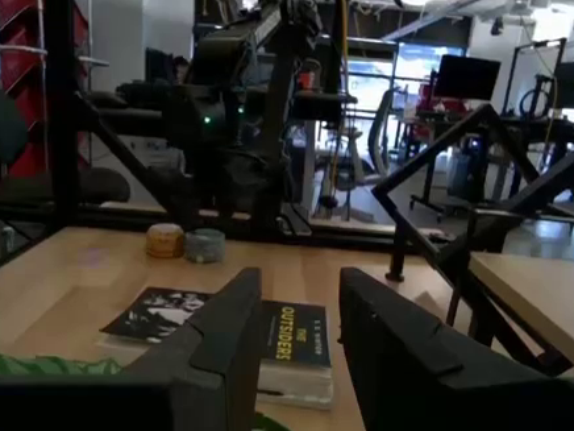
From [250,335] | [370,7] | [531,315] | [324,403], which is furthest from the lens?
[370,7]

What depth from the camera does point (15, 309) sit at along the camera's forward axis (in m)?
0.47

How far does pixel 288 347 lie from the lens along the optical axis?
1.336 ft

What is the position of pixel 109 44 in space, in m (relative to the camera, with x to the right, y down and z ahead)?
(-1.657, -1.599, 3.895)

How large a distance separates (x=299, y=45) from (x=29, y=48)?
204.3 cm

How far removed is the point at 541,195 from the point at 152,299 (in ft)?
1.26

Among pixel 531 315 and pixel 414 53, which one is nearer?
pixel 531 315

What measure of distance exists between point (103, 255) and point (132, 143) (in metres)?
0.55

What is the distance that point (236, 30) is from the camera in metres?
0.56

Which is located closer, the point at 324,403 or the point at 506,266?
the point at 506,266

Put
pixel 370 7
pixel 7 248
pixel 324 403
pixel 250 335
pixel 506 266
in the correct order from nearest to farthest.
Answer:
1. pixel 250 335
2. pixel 506 266
3. pixel 324 403
4. pixel 7 248
5. pixel 370 7

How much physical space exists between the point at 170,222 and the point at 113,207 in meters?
0.13

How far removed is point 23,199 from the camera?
788 mm

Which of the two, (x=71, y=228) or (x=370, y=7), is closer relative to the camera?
(x=71, y=228)

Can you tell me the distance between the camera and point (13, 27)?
2.24 meters

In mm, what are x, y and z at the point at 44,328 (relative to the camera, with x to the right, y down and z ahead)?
(-257, 120, 437)

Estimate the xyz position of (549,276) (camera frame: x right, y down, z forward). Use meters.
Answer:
(0.178, 0.041, 0.303)

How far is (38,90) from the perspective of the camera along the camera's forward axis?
2471mm

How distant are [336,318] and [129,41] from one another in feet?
13.65

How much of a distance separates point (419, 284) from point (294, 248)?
21.7 cm

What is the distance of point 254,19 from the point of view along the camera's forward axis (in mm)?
608

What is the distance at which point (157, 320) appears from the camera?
42.0 cm

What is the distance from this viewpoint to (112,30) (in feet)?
12.78
